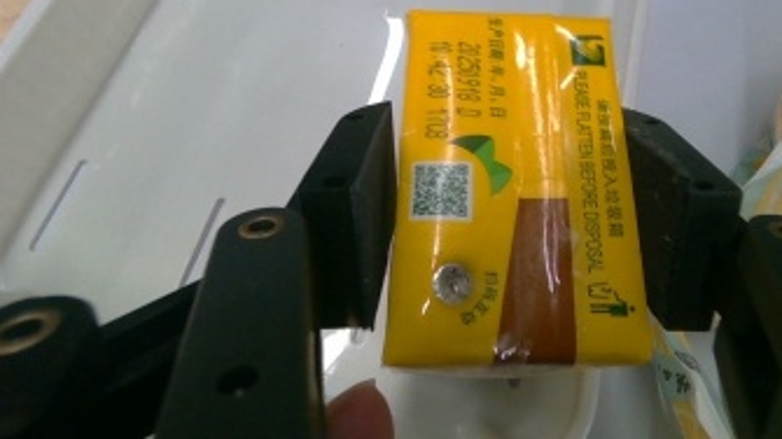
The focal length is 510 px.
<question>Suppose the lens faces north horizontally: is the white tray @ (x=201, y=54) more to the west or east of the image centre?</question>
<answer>West.</answer>
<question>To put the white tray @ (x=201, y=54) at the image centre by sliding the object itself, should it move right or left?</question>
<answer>Right.</answer>
